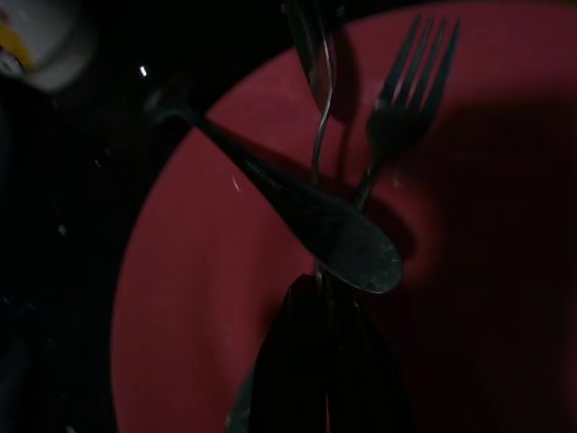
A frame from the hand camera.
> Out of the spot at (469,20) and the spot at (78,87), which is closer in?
spot at (469,20)
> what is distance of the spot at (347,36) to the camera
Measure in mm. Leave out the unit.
118
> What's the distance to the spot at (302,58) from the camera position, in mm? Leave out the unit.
119
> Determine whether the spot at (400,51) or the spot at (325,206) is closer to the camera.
spot at (325,206)
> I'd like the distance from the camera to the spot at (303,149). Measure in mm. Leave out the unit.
144
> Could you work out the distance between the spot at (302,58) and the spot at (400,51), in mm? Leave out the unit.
33
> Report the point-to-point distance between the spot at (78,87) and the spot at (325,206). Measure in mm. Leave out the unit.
229
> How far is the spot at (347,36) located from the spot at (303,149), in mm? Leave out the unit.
43
